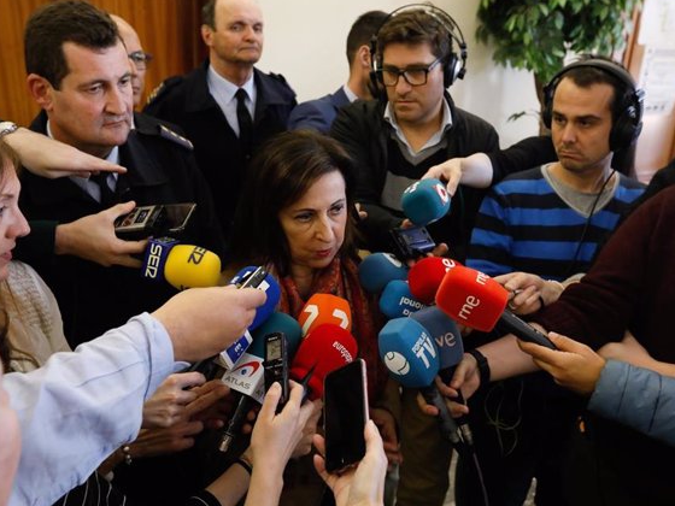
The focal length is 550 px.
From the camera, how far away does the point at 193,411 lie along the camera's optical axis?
42.1 inches

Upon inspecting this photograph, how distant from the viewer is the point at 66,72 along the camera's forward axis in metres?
1.25

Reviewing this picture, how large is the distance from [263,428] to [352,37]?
79.1 inches

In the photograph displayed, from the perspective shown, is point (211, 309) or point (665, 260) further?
point (665, 260)

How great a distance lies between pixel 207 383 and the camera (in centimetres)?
110

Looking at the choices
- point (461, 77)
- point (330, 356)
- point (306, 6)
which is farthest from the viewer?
point (306, 6)

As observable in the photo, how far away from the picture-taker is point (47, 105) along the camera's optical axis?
4.25ft

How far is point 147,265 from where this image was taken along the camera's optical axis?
108 cm

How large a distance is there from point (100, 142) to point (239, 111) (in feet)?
3.44

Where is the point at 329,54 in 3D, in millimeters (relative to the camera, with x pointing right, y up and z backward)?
(-47, 1165, -3234)

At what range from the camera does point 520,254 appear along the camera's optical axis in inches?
56.4

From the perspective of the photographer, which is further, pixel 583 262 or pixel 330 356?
pixel 583 262

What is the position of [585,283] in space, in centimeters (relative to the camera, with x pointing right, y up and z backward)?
(50, -6, -115)

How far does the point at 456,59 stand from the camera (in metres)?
1.67

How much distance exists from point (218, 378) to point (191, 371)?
0.44 feet

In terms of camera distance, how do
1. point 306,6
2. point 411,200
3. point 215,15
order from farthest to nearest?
point 306,6 → point 215,15 → point 411,200

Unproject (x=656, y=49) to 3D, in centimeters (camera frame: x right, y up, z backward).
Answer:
(245, 156, -431)

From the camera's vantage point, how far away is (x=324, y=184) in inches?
49.9

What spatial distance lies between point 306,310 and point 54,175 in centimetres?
63

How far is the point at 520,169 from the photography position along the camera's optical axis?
1597mm

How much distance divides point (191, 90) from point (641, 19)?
3.61 metres

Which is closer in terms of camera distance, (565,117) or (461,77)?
(565,117)

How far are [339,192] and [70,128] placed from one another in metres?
0.65
